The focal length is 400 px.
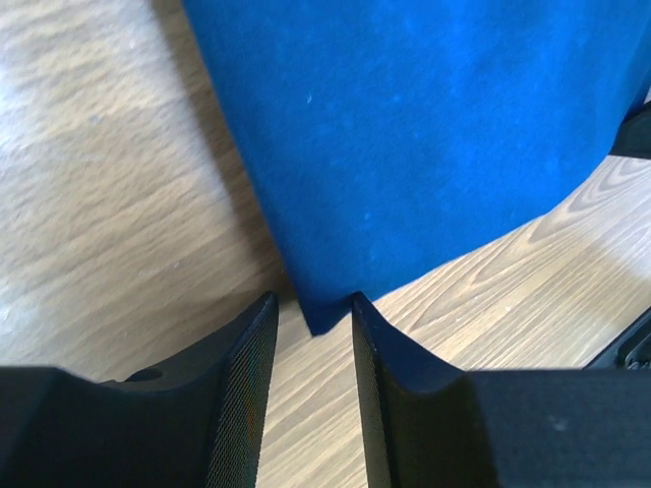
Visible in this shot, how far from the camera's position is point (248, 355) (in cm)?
9.6

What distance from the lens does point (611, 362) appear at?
0.39 m

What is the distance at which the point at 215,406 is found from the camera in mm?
70

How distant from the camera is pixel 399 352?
88 mm

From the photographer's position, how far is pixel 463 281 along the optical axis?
8.29 inches

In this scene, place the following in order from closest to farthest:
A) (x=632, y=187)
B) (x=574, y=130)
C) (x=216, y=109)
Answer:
(x=216, y=109) → (x=574, y=130) → (x=632, y=187)

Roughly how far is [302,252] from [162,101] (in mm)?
66

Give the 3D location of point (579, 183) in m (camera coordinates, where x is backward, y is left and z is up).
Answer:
(-0.212, -0.135, 0.035)

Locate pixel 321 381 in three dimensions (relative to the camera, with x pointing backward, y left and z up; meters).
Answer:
(-0.184, 0.003, -0.062)

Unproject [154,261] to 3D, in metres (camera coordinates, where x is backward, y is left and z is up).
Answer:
(-0.125, 0.055, -0.004)

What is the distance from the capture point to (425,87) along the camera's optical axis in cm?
14.0

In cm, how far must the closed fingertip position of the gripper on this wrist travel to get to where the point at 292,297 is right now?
1.2

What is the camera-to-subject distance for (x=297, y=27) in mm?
111

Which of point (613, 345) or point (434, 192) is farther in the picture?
point (613, 345)

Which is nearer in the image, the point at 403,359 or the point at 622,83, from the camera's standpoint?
the point at 403,359

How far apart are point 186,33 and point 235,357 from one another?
8.6cm

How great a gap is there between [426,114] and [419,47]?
0.076ft

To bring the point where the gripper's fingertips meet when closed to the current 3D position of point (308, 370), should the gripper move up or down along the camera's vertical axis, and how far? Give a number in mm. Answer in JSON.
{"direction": "down", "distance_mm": 35}

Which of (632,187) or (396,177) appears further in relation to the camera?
(632,187)

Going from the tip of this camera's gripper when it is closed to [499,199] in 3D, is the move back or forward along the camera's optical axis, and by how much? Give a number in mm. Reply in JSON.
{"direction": "forward", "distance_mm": 30}

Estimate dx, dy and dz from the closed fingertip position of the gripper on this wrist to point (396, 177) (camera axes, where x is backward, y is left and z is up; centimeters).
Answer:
(-0.1, -3.2, 4.6)

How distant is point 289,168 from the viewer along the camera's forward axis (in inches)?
5.08

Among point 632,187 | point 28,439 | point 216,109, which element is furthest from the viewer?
point 632,187

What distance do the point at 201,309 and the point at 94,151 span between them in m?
0.06

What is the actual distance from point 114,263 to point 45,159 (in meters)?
0.03

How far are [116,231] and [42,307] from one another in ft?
0.10

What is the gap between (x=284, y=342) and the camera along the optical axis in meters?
0.16
